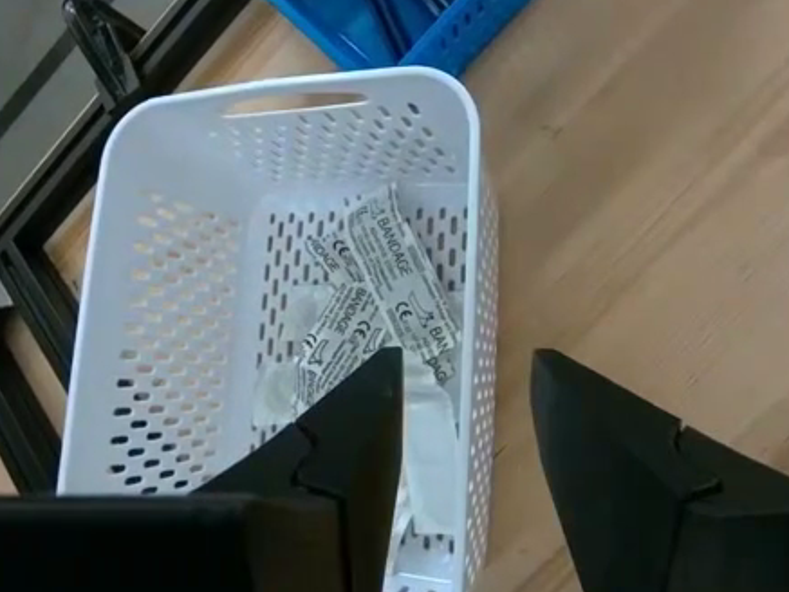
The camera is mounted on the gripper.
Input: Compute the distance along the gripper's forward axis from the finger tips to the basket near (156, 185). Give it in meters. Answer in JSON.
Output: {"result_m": 0.142}
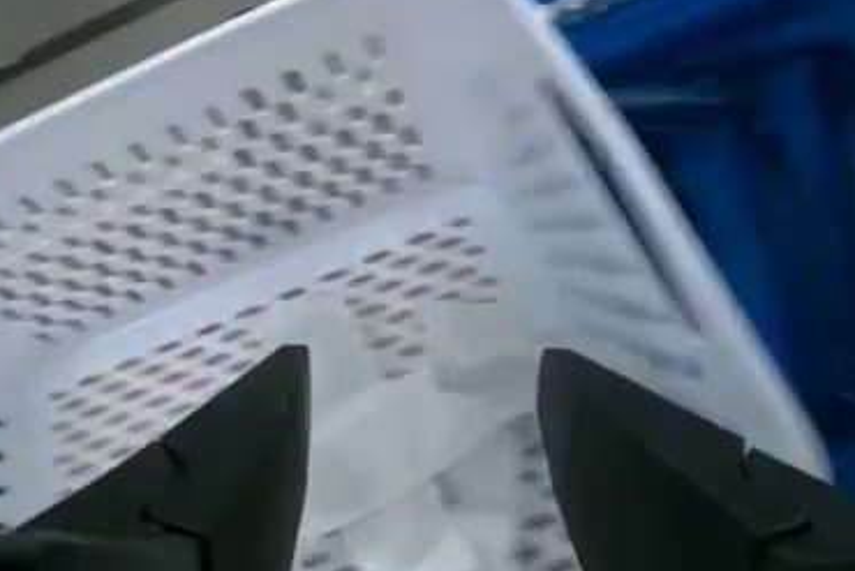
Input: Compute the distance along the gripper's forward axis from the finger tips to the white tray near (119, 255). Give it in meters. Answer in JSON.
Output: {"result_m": 0.111}
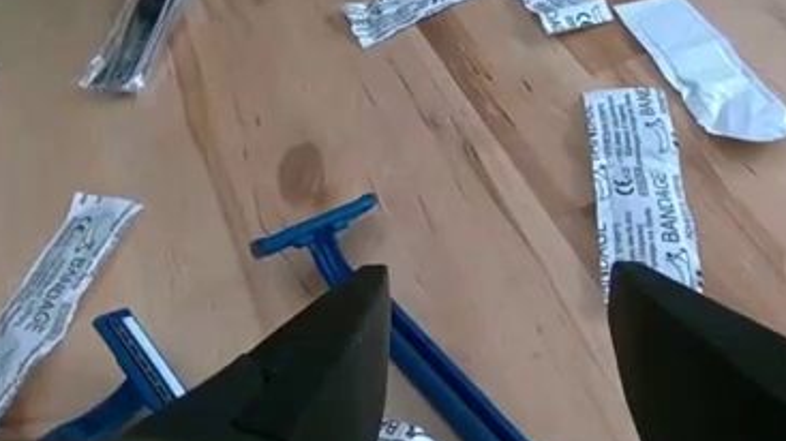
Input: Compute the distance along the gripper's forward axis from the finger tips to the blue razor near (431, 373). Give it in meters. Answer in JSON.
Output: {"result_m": 0.057}
